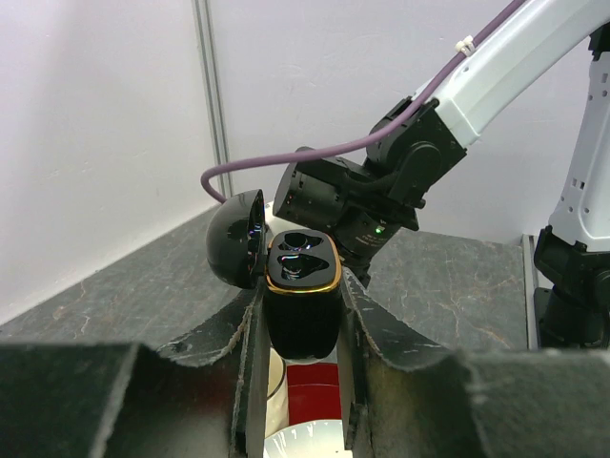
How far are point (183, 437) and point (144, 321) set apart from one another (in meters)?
0.56

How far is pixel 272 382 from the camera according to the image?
0.33m

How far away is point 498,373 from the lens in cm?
3.2

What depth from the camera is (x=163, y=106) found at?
802 mm

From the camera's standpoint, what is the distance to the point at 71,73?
62.1 cm

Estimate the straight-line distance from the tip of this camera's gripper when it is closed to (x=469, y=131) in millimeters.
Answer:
224

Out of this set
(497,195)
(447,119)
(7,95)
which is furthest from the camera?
(497,195)

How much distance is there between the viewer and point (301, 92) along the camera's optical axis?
82.7 cm

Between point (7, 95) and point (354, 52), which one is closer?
point (7, 95)

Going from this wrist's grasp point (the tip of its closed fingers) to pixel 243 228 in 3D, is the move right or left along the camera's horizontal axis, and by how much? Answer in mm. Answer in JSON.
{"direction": "left", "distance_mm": 20}

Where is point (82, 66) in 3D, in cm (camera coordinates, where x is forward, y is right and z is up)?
(63.5, -39.2, 28.2)

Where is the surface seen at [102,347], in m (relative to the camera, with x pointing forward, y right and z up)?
(0.034, -0.019, -0.011)

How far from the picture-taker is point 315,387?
1.396 feet

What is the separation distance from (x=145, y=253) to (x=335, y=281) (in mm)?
709

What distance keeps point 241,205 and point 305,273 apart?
1.24 inches

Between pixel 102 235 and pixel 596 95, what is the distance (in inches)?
30.84

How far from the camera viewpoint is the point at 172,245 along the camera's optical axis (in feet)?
2.52

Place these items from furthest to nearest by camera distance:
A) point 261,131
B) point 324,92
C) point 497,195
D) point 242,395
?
point 261,131 → point 324,92 → point 497,195 → point 242,395

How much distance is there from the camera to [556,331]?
1.519 feet

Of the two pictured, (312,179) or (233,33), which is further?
(233,33)

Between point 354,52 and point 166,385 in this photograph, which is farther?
point 354,52

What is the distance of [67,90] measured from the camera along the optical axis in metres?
0.62

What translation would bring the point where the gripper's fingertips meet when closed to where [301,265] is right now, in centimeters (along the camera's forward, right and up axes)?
(-2.0, -0.1, 0.6)

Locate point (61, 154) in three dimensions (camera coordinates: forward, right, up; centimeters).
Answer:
(62.8, -42.3, 12.9)

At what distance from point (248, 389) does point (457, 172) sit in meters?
0.76

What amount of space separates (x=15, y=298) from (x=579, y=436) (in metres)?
0.76

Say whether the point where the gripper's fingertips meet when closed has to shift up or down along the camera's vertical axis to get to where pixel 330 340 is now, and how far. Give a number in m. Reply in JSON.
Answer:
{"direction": "down", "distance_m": 0.018}
